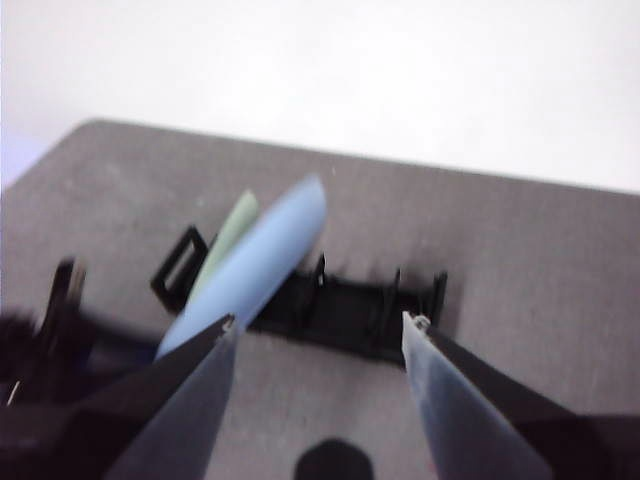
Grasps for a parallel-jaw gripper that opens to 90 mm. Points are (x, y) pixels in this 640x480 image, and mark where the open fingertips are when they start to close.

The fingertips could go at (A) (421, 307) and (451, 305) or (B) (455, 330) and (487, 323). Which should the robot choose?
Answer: A

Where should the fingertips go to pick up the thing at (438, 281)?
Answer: [[421, 303], [450, 309]]

